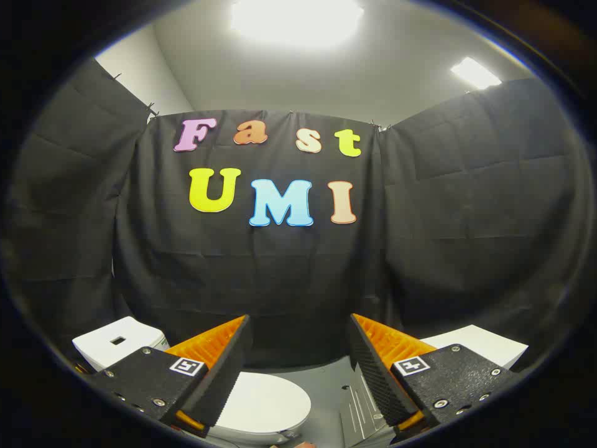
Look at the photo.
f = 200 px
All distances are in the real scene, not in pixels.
How far do you reckon the spot at pixel (x=319, y=218) is from the spot at pixel (x=301, y=280)?
approximately 41.1 cm
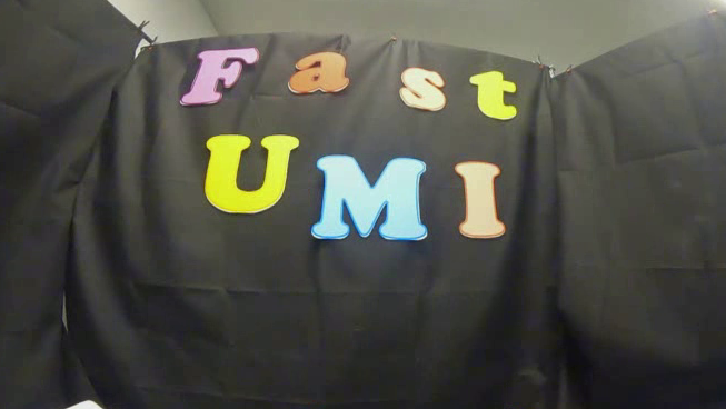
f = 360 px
How far do you reckon the spot at pixel (x=403, y=405) is from the spot at pixel (x=531, y=205)?
approximately 86.0 cm
